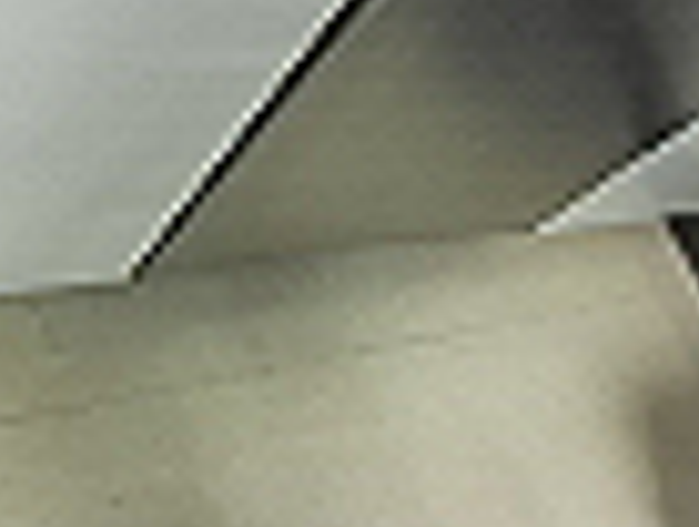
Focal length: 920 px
Let me know the depth of the point at <207, 55>. (in centimetres) Leave out the unit.

62.0

Find the depth of the point at <238, 380>. (in centimetres) Leave out the unit.

106.1

What's the range from the camera to the point at <177, 309>? (in centimetres) Leave out the unit.

106.4

Could you check which is nearer to the camera, the point at <420, 450> or the point at <541, 380>?

point at <420, 450>

Distance of the point at <288, 238> from the lens? (in centimetres) Leave out the unit.

98.4

